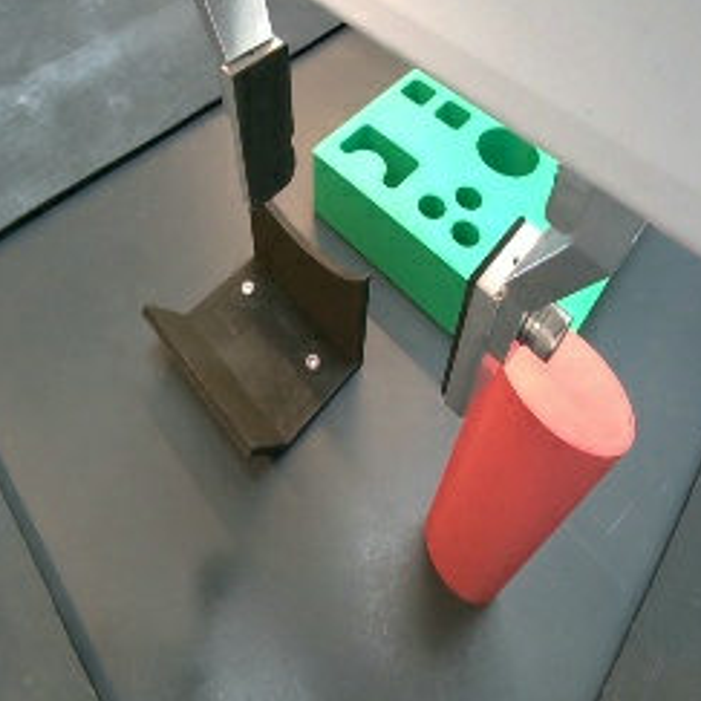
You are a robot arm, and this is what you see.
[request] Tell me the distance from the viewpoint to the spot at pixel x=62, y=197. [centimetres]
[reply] It's 41.3 centimetres away.
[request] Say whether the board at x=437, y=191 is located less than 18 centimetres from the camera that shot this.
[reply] nope
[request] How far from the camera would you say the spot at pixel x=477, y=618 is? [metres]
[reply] Somewhere near 0.267 metres.
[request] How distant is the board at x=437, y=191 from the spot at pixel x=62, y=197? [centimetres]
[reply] The distance is about 34.5 centimetres.
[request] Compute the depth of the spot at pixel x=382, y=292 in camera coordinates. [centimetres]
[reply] I'd say 37.7 centimetres.
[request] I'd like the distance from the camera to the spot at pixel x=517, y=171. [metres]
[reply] Around 0.421 metres.
